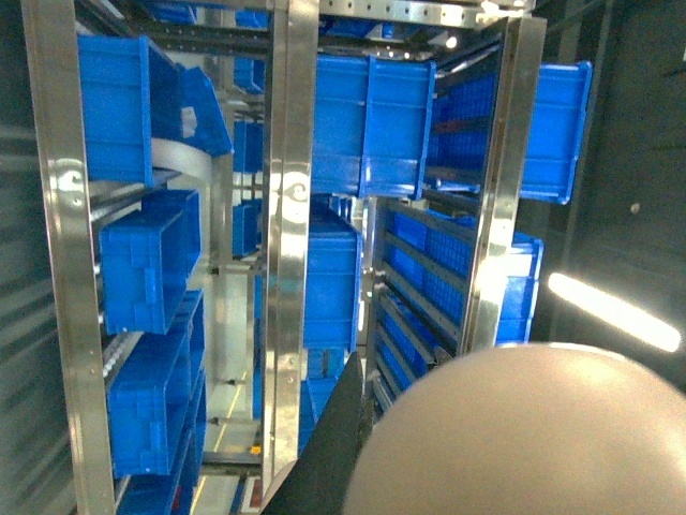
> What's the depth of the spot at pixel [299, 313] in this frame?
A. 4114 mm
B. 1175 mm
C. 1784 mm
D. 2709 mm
B
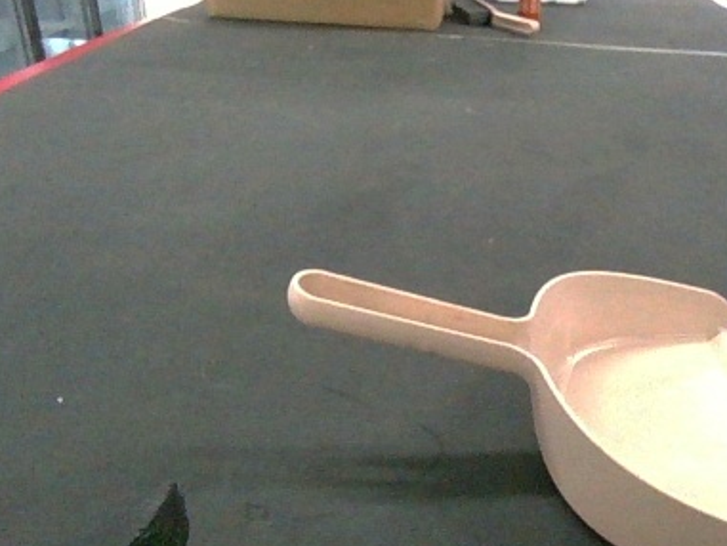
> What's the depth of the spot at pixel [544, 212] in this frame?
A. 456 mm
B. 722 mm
B
